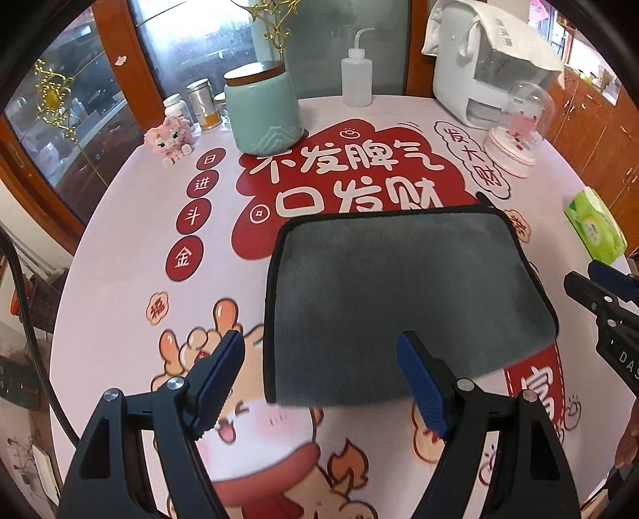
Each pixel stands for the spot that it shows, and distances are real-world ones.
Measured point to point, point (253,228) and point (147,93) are 50.6 centimeters apart.
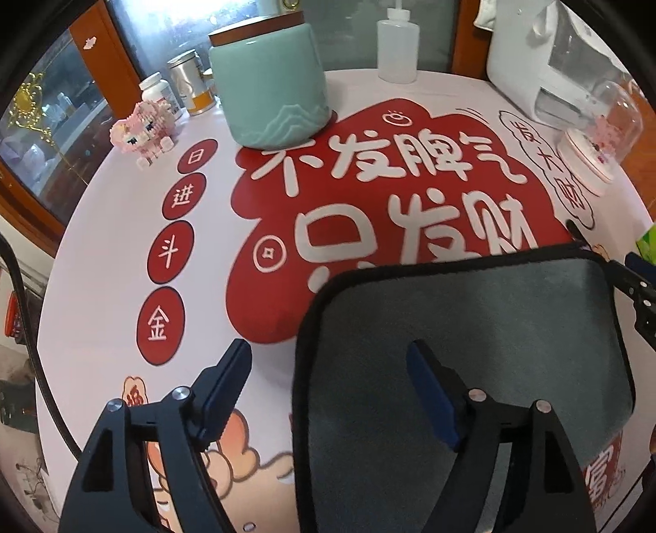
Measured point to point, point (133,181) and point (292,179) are 24.6 centimeters apart.
